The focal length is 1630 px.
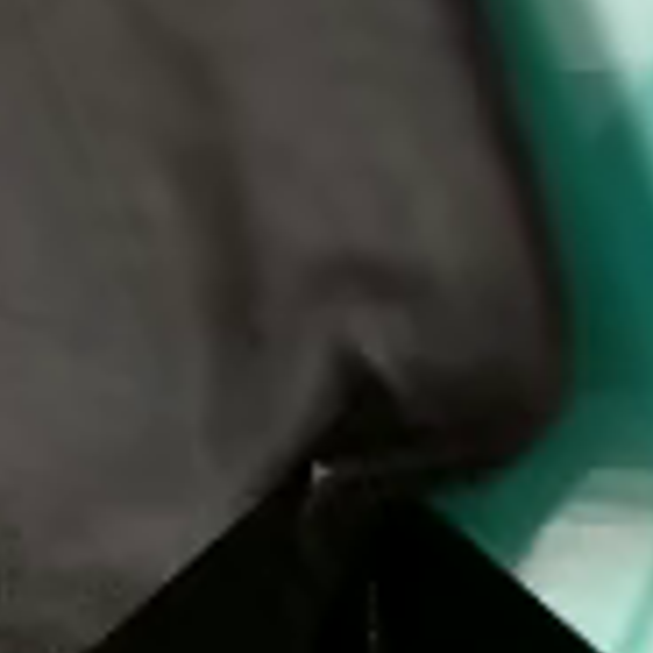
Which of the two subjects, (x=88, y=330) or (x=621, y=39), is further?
(x=88, y=330)

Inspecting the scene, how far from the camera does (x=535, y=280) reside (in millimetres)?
144

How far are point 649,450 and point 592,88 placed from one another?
3.7 centimetres

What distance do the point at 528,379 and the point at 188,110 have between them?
1.61 inches

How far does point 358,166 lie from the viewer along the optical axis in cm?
14.6

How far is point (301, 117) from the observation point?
14.7cm

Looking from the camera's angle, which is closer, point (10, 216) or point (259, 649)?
point (259, 649)

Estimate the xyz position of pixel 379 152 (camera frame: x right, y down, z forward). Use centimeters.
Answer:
(0.5, -1.5, 14.4)

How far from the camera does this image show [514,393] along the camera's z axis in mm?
152

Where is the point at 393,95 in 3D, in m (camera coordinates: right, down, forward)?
(0.006, -0.020, 0.140)

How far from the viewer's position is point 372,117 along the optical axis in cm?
14.3

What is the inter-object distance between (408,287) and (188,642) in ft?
0.140

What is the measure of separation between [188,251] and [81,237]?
0.049ft

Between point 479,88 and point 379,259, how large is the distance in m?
0.022

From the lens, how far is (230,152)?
0.154 metres

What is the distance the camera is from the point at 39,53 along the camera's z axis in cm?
16.1

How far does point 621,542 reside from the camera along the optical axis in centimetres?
15.8

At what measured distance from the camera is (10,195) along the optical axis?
17.6 centimetres

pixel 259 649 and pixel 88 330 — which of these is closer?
pixel 259 649

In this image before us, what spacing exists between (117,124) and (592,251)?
5.0 cm

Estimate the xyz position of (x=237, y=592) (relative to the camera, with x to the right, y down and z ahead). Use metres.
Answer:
(-0.007, 0.022, 0.133)
